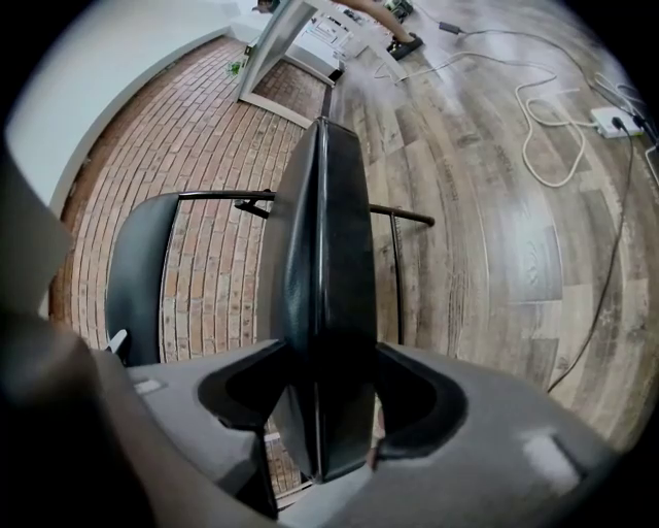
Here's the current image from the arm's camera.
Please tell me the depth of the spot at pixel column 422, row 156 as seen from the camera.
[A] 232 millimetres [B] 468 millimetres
[B]
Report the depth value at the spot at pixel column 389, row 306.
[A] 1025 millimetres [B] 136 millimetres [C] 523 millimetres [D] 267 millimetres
[C]
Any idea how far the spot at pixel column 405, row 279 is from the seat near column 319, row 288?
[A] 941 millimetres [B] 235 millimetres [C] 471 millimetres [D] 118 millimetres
[C]
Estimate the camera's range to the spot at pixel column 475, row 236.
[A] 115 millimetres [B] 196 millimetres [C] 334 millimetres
[C]
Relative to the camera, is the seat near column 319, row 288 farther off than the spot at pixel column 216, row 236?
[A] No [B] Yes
[A]
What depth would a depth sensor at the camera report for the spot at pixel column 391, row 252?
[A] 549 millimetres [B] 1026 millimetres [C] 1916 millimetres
[A]
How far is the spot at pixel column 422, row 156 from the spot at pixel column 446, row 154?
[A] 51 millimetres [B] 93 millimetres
[B]
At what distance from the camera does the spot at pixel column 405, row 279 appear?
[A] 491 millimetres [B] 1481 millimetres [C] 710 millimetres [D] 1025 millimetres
[A]
